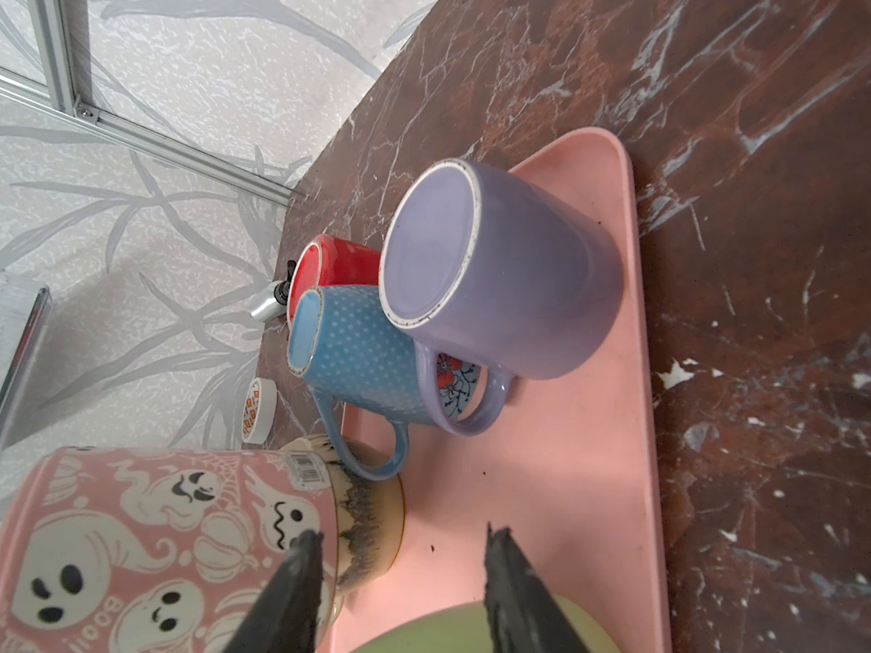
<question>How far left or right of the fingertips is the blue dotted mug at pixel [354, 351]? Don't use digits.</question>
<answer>two centimetres left</answer>
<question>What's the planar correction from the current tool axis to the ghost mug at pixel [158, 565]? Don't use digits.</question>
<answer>nine centimetres left / six centimetres down</answer>
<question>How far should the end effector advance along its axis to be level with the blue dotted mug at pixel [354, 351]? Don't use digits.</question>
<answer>thirteen centimetres</answer>
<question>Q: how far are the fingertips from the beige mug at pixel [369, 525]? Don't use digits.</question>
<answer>nineteen centimetres</answer>
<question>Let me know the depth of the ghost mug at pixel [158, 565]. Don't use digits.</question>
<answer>sixteen centimetres</answer>
